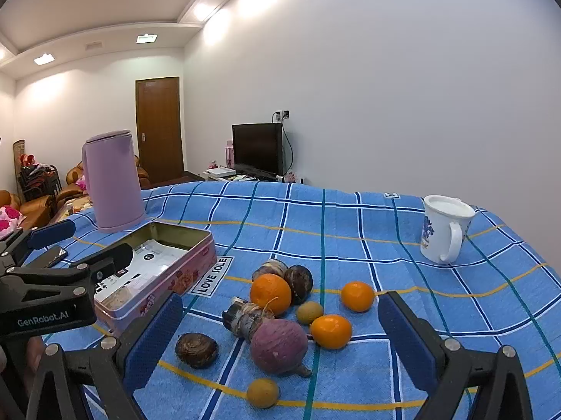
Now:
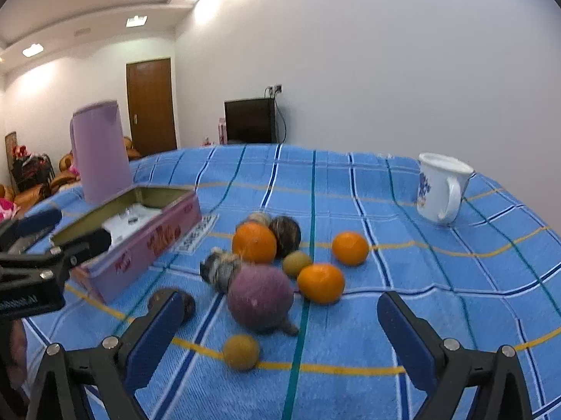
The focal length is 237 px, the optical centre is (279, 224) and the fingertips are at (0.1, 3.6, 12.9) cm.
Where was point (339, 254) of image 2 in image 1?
[348, 302]
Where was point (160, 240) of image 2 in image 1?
[180, 283]
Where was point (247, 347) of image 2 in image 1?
[268, 389]
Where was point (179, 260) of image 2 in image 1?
[198, 303]
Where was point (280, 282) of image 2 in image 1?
[297, 335]
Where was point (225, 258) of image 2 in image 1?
[246, 309]
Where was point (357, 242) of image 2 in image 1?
[363, 290]
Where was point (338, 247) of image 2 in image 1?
[346, 295]
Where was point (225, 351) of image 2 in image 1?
[248, 391]
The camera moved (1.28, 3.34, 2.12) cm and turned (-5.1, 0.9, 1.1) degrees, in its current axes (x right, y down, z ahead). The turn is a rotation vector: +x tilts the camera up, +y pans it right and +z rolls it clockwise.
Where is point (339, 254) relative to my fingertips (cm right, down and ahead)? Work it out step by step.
Same point in image 1: (348, 302)
Lens distortion: too large to triangulate
Depth by eye ≈ 23.9 cm
Right of the camera ≈ 6.2 cm
Down from the camera ≈ 3.2 cm
Offset = (right, down, depth) − fingertips = (6.2, 3.2, 23.9) − (0.1, 3.6, 12.9) = (6.1, -0.4, 11.0) cm
Between the fingers? no
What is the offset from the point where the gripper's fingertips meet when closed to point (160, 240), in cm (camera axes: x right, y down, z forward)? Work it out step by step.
Same point in image 1: (180, 283)
Lens distortion: too large to triangulate
Depth by eye ≈ 25.8 cm
Right of the camera ≈ -14.2 cm
Down from the camera ≈ 1.9 cm
Offset = (right, down, depth) − fingertips = (-14.2, 1.9, 25.8) − (0.1, 3.6, 12.9) = (-14.3, -1.7, 12.9) cm
Between the fingers? no
